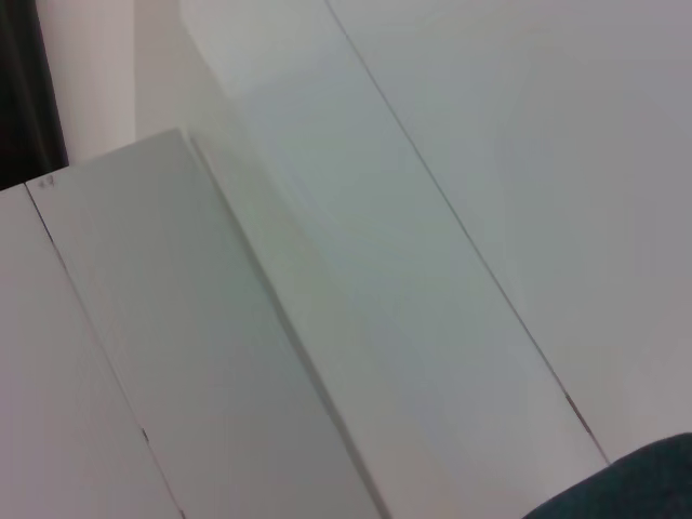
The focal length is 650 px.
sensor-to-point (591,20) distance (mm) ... 469
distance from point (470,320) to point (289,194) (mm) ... 416
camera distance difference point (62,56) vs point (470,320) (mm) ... 1741
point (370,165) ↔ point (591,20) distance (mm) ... 371
